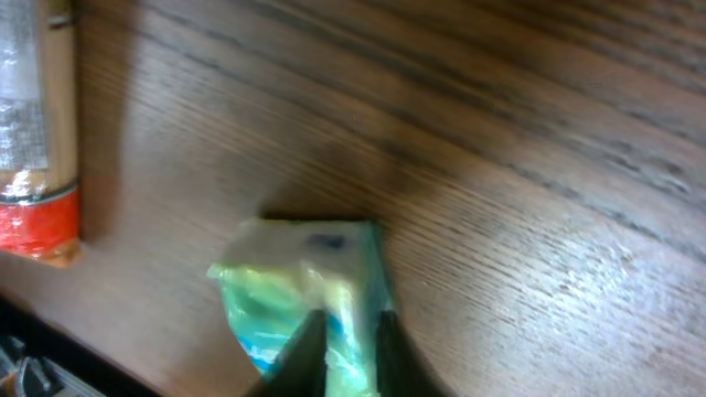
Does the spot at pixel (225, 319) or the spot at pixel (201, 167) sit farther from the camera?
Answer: The spot at pixel (225, 319).
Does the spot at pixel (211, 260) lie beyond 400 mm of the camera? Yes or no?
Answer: No.
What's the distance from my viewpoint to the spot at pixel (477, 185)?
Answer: Roughly 88 mm.
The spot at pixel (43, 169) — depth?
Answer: Roughly 129 mm.
